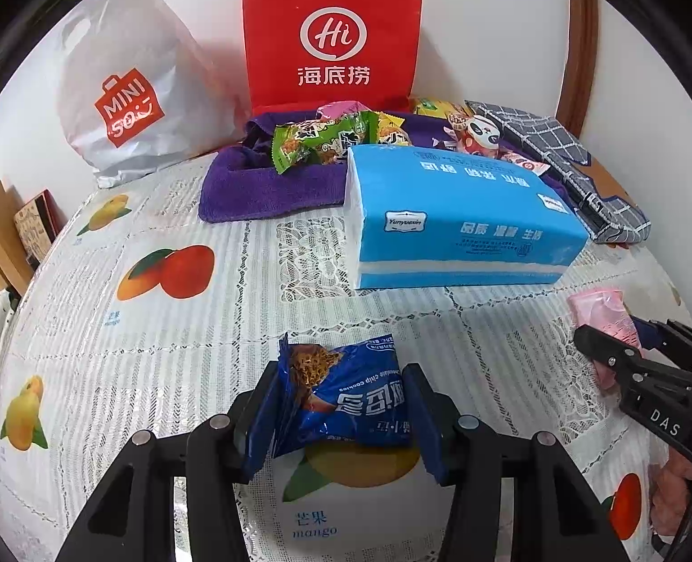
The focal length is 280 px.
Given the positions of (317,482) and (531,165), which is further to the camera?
(531,165)

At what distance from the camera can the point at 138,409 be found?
0.328ft

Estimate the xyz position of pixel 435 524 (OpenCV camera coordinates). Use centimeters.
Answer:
(3.6, 9.5, 7.3)

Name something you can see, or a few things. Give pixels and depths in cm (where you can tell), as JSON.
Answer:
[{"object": "blue cookie pack", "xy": [348, 396], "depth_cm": 10.1}, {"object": "purple tray", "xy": [258, 198], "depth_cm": 19.3}, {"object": "white bag", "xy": [132, 95]}, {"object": "tabletop", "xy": [168, 346], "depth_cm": 12.7}, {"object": "blue tissue pack", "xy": [456, 220], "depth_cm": 12.2}, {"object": "red bag", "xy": [333, 45]}]

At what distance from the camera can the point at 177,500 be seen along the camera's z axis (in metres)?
0.073

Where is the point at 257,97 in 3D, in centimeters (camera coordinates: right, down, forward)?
(-11.9, -25.3, 30.4)

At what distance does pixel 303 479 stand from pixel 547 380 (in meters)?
0.137

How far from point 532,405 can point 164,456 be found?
0.524ft

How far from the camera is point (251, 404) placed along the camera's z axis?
0.265ft

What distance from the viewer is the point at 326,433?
0.095 m

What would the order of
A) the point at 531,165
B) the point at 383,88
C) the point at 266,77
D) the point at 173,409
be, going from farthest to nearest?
the point at 383,88 > the point at 266,77 > the point at 531,165 > the point at 173,409

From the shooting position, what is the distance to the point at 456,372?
12.5 cm

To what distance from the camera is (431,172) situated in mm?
139

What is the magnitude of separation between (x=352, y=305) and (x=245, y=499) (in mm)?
112

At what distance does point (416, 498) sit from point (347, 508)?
0.028 metres

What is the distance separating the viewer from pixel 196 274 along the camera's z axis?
0.165 meters

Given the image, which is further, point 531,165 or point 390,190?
point 531,165

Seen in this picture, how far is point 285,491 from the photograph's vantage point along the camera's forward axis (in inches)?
3.26
